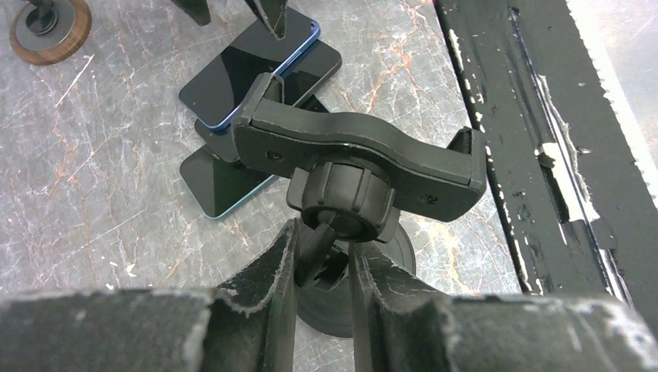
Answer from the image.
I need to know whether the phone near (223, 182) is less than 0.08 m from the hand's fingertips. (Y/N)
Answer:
N
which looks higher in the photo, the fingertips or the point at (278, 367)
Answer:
the fingertips
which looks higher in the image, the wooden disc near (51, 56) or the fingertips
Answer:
the wooden disc near (51, 56)
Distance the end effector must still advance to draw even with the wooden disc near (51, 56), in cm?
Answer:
26.3
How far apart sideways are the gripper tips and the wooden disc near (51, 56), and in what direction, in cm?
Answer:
30.6 to the left
